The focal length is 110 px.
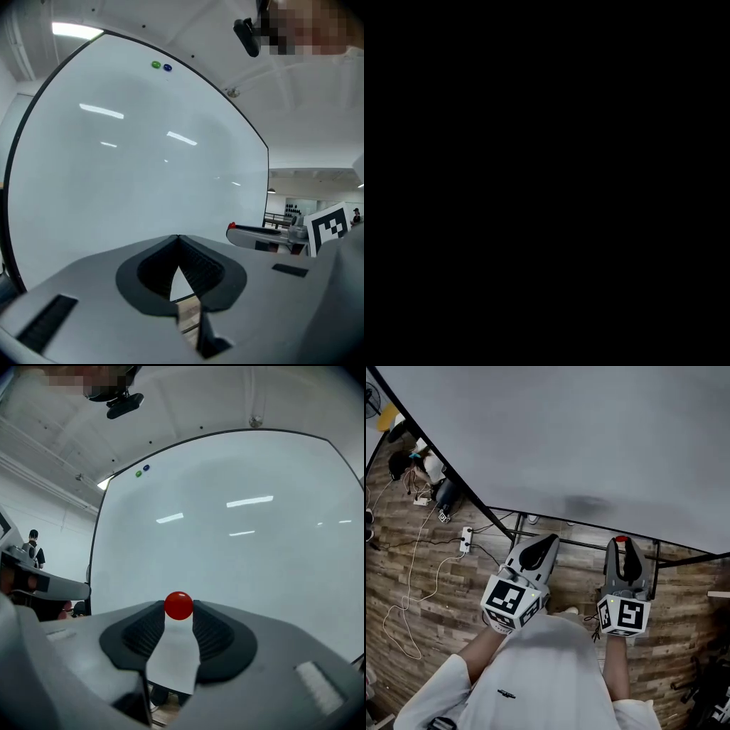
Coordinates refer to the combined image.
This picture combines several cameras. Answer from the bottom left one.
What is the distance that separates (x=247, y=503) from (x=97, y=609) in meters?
0.592

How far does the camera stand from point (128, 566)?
29.0 centimetres

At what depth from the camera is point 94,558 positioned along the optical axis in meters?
0.371

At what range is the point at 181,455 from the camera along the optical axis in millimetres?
311

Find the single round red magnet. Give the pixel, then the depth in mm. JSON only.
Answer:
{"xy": [178, 605], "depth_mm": 107}

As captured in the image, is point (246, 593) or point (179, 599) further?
point (246, 593)

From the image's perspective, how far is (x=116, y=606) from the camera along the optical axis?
0.281 meters

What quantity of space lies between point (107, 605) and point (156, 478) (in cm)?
46.8

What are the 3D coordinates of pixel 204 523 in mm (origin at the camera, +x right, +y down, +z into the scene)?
(50, -55, 235)

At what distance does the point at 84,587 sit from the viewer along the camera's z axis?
0.390 ft

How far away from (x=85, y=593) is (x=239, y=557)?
27.2 cm

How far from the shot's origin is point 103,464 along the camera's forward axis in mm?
1904

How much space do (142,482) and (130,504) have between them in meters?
0.096

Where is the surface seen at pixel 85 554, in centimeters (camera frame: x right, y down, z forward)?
(-242.3, 15.5, 215.4)

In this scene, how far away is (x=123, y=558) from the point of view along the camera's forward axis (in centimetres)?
30.3

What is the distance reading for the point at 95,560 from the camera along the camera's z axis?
36.8cm

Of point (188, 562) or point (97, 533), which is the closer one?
point (188, 562)

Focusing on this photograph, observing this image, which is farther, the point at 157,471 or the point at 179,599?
the point at 157,471
